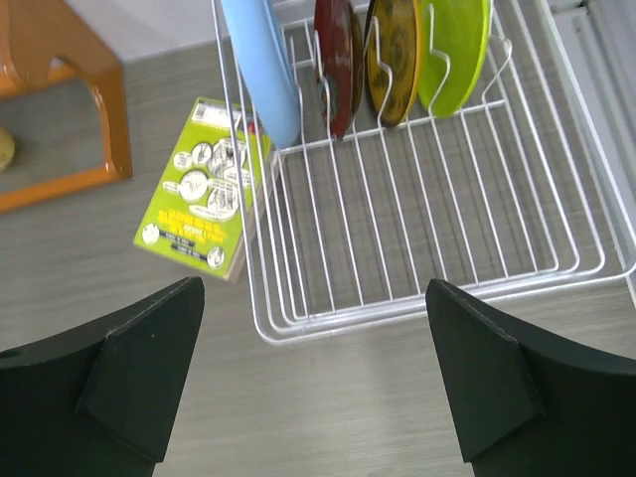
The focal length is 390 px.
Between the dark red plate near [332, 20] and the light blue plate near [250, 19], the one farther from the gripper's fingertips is the dark red plate.
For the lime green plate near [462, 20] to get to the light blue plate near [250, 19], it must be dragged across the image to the left.
